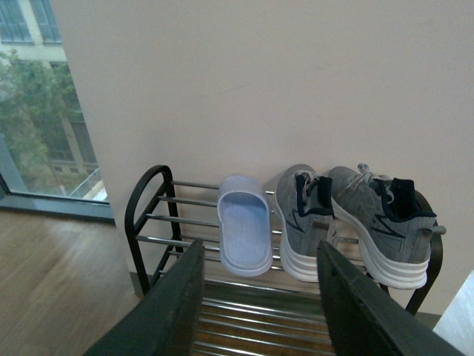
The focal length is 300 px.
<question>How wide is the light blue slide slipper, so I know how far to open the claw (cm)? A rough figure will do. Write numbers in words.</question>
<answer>nine centimetres</answer>
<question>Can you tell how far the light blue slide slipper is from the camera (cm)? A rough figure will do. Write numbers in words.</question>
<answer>forty-nine centimetres</answer>
